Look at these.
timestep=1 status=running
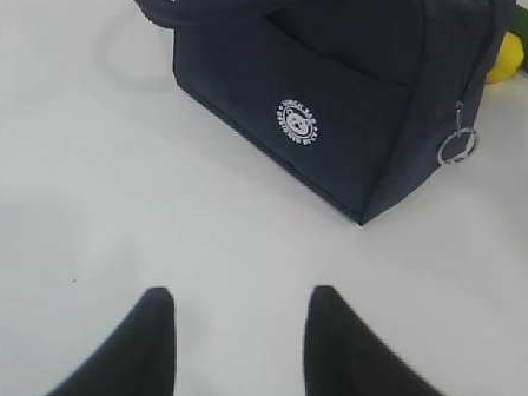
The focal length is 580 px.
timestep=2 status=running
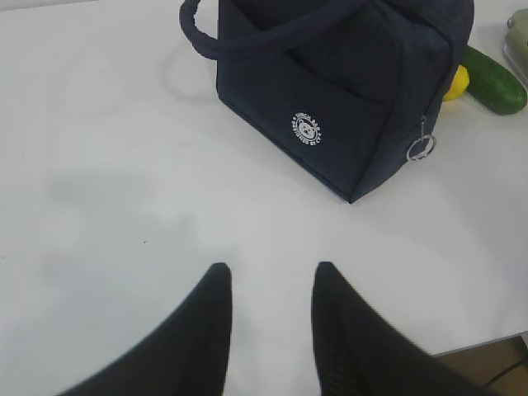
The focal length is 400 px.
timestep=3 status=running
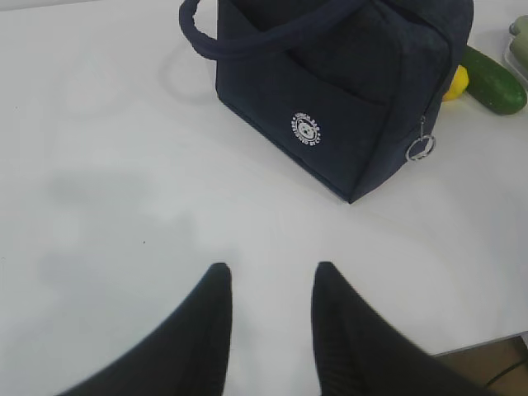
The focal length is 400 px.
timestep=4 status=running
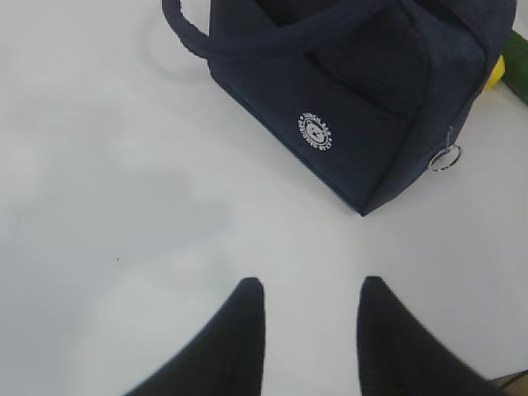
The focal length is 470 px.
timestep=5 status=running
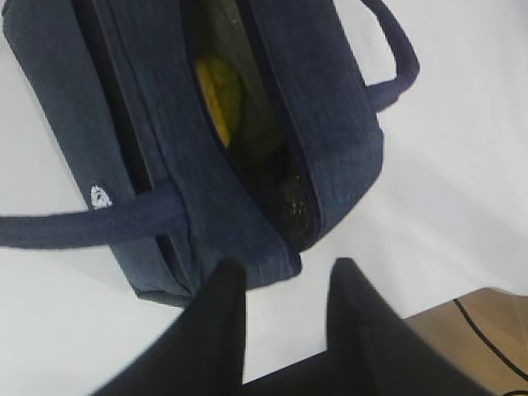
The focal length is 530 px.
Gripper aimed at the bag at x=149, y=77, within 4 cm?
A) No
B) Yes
A) No
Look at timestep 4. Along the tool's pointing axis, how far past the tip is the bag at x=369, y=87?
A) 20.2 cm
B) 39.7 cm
A) 20.2 cm
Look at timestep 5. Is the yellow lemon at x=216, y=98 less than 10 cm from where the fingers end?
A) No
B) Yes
A) No
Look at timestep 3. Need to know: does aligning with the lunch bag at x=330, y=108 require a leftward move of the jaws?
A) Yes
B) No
B) No
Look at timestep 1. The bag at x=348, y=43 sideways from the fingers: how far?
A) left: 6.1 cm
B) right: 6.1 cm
B) right: 6.1 cm
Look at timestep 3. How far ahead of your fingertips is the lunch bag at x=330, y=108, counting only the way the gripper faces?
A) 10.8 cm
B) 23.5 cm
B) 23.5 cm
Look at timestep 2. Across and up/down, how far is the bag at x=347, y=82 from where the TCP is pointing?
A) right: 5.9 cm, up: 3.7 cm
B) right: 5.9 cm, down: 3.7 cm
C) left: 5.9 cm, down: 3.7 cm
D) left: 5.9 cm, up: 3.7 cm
A) right: 5.9 cm, up: 3.7 cm
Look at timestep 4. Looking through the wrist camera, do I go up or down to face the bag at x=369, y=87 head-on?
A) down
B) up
B) up
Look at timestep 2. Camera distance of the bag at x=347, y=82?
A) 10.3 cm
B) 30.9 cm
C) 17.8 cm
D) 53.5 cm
B) 30.9 cm
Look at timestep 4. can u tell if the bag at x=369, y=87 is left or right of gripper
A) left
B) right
B) right
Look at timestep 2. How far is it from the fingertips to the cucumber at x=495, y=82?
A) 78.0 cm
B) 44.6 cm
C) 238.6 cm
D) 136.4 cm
B) 44.6 cm
